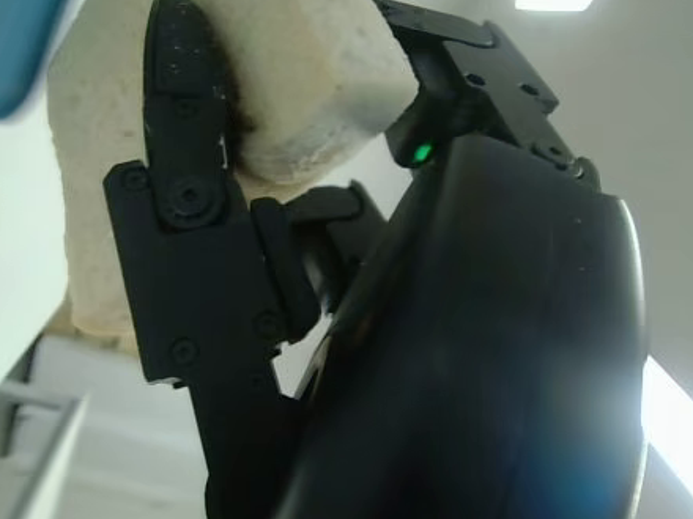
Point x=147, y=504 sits 354 cm from the camera.
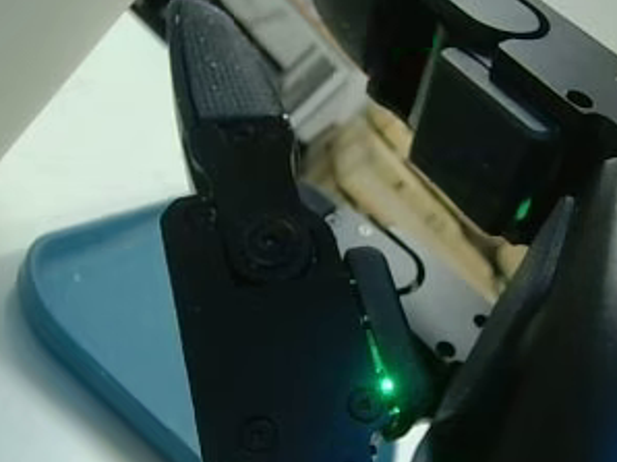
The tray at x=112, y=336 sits 24 cm from the camera.
